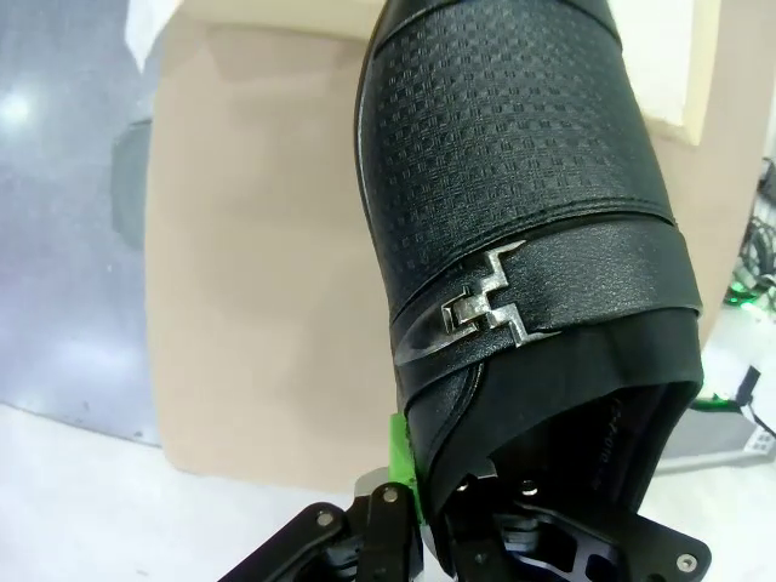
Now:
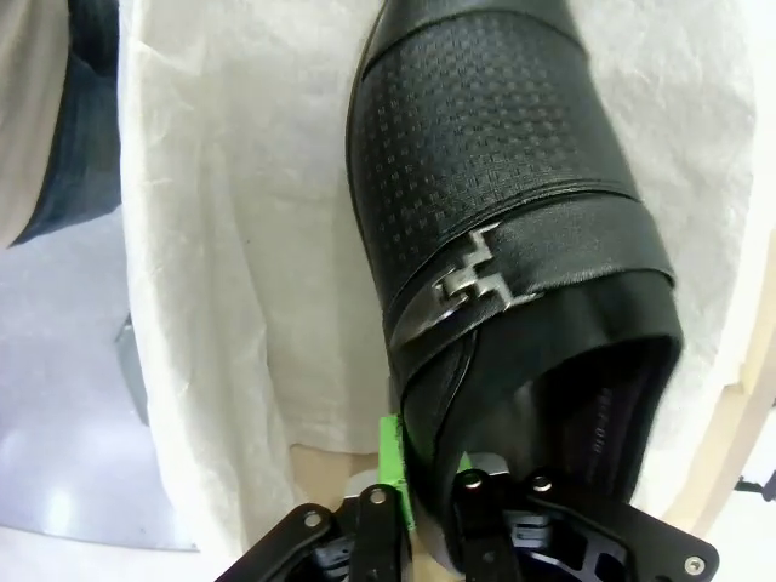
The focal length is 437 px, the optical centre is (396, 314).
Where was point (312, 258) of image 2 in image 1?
out of view
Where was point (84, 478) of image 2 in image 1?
[46, 336]
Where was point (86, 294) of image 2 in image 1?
[98, 140]
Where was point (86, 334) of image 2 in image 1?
[87, 180]
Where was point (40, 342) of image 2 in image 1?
[42, 184]
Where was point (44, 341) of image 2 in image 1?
[46, 183]
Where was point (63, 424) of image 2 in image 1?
[40, 273]
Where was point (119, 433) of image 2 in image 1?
[91, 289]
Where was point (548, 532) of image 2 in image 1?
on the gripper
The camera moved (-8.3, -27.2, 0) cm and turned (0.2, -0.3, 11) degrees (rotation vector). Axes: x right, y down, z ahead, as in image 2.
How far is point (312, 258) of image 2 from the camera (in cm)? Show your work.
Same point in image 1: out of view, so can't triangulate
Depth: about 22.6 cm
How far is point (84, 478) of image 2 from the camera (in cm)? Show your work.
Same point in image 1: (46, 336)
Lens distortion: too large to triangulate
Depth: about 122.4 cm
